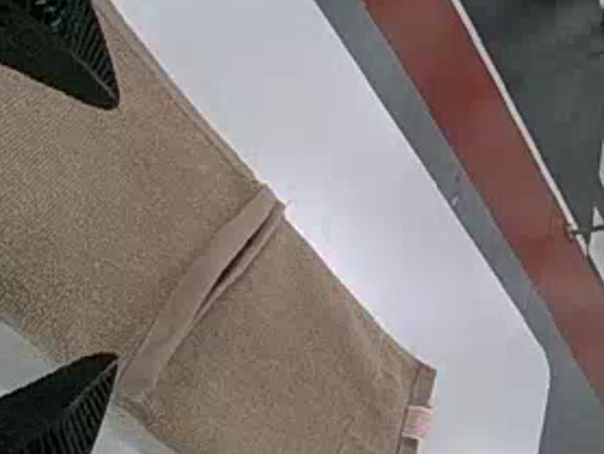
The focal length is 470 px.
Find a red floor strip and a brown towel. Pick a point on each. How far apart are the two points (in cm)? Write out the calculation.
Red floor strip: at (416, 18), depth ~ 227.2 cm
Brown towel: at (101, 220), depth ~ 26.3 cm
Offset in the image plane ~ 121.0 cm
Depth offset = 227.2 - 26.3 = 200.9 cm
Straight-line distance = sqrt(offset in the image plane**2 + depth offset**2) = sqrt(121.0**2 + 200.9**2) = 234.5 cm
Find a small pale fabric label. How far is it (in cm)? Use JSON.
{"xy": [420, 413], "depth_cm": 39.0}
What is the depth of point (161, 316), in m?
0.269
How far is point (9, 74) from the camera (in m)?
0.246
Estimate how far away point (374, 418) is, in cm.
37.2
